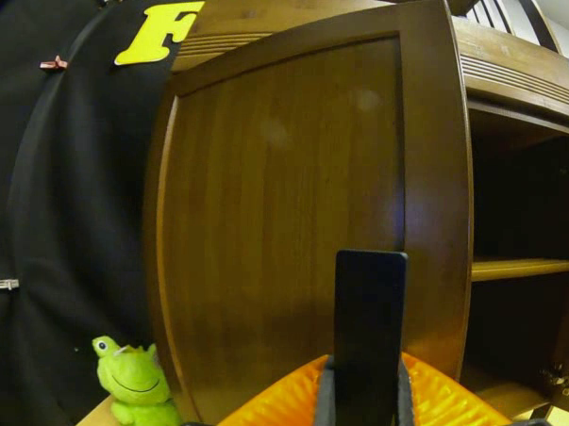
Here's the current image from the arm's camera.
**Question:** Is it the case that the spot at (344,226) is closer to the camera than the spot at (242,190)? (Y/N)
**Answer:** Y

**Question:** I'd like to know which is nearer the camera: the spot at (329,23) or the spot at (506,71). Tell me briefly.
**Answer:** The spot at (329,23) is nearer the lens.

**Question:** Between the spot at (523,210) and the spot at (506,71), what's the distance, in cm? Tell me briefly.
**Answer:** Roughly 27.5 centimeters.

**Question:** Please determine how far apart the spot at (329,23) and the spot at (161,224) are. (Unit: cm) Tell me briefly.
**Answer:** Around 22.9 centimeters, point to point.

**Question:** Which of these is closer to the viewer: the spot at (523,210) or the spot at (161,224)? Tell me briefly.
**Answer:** Should be the spot at (161,224).

